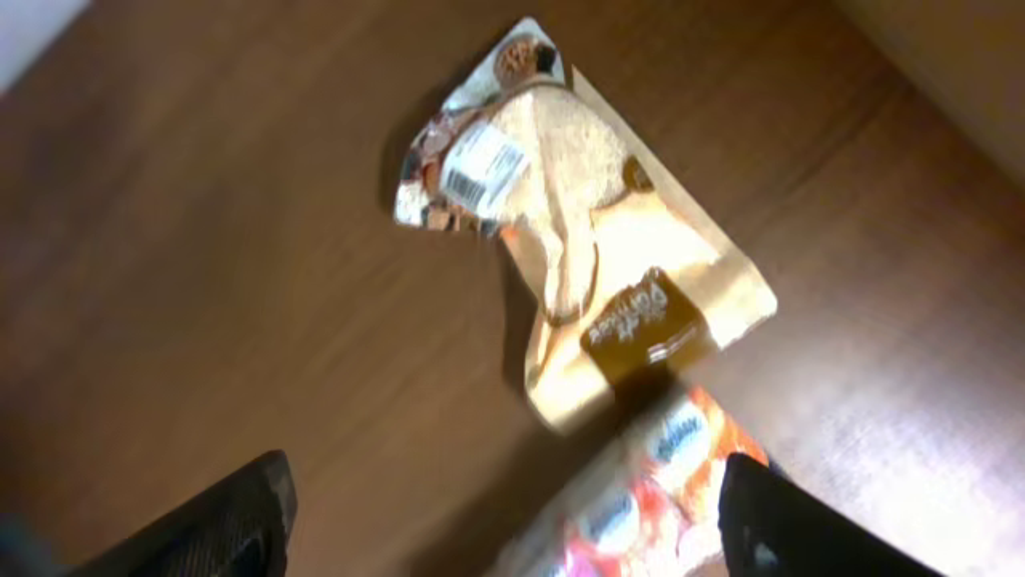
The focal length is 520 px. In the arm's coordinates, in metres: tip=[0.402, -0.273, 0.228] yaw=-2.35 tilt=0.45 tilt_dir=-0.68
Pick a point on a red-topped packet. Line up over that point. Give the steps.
Red-topped packet: pixel (628, 523)
Going straight down, the gripper lands at: (526, 351)
Error right in the picture ~ 0.055 m
Error up in the picture ~ -0.082 m
Picture right, in the arm's axes = (cos(yaw), sin(yaw)) = (cos(-2.35), sin(-2.35)) = (-0.703, -0.711)
Picture up, in the arm's axes = (-sin(yaw), cos(yaw)) = (0.711, -0.703)
Move = error right * picture right + error up * picture up = 0.055 * (-0.703, -0.711) + (-0.082) * (0.711, -0.703) = (-0.097, 0.019) m
Goal = tip + move = (0.402, -0.273) + (-0.097, 0.019) = (0.305, -0.254) m
Distance to move = sqrt((-0.097)**2 + 0.019**2) = 0.099 m
Lined up before the move (within 0.02 m)? 0.099 >= 0.02, so no
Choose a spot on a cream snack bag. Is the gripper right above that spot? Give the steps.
Cream snack bag: pixel (532, 170)
Going straight down, the gripper lands at: (526, 351)
Error right in the picture ~ 0.003 m
Error up in the picture ~ 0.104 m
Picture right, in the arm's axes = (cos(yaw), sin(yaw)) = (cos(-2.35), sin(-2.35)) = (-0.703, -0.711)
Picture up, in the arm's axes = (-sin(yaw), cos(yaw)) = (0.711, -0.703)
Move = error right * picture right + error up * picture up = 0.003 * (-0.703, -0.711) + 0.104 * (0.711, -0.703) = (0.072, -0.075) m
Goal = tip + move = (0.402, -0.273) + (0.072, -0.075) = (0.474, -0.348) m
Distance to move = sqrt(0.072**2 + (-0.075)**2) = 0.104 m
Lined up (within 0.02 m)? 0.104 >= 0.02, so no
